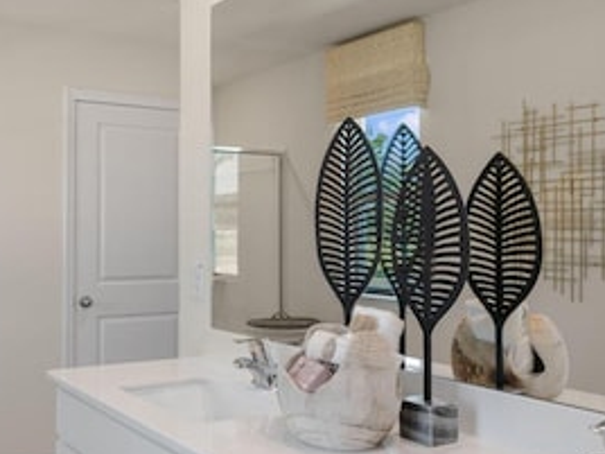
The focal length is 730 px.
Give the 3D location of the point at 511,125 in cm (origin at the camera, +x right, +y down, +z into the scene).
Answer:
(39, -19, 154)

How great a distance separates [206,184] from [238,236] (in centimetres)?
26

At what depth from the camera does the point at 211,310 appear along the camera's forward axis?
2445 mm

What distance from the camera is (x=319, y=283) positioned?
1990mm

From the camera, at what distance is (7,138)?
3.66m

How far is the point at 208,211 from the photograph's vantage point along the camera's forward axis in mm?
2418

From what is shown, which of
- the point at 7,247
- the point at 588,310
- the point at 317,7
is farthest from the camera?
the point at 7,247

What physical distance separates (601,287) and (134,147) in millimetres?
3005

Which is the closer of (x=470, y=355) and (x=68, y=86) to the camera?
(x=470, y=355)

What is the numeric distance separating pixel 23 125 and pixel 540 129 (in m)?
2.95

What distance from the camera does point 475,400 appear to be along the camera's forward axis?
1.57m

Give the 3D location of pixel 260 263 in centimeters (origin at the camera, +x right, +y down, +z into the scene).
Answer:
(-13, 11, 221)

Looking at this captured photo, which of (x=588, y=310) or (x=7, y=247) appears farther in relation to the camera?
(x=7, y=247)

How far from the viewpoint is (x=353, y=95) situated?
1.89 m

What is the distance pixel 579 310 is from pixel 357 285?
55 centimetres

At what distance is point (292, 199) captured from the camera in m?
2.11

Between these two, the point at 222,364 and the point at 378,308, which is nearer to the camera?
the point at 378,308

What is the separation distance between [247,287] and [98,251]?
1.83m

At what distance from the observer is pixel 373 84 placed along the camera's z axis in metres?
1.82

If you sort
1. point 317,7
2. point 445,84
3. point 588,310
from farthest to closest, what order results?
1. point 317,7
2. point 445,84
3. point 588,310

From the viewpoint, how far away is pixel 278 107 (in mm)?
2148

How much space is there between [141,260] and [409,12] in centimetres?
257

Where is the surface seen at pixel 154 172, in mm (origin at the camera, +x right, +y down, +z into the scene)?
(-827, -302, 4011)
